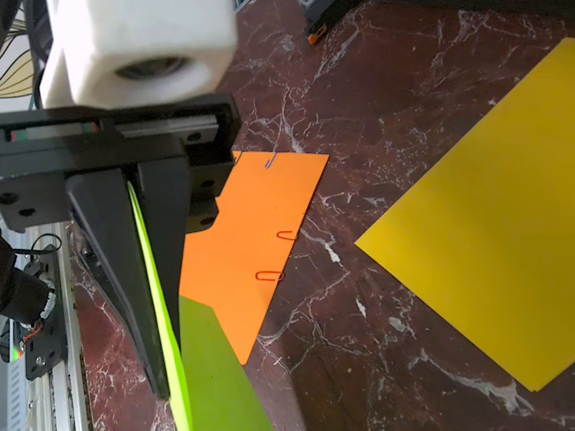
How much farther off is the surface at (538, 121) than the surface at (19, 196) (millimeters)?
239 mm.
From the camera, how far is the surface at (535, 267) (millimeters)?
307 mm.
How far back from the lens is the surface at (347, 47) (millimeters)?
484 mm.
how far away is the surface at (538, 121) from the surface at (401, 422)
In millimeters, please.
232 mm.
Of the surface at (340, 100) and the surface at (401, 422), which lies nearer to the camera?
The surface at (401, 422).
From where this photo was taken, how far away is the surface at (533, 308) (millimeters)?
295 mm.
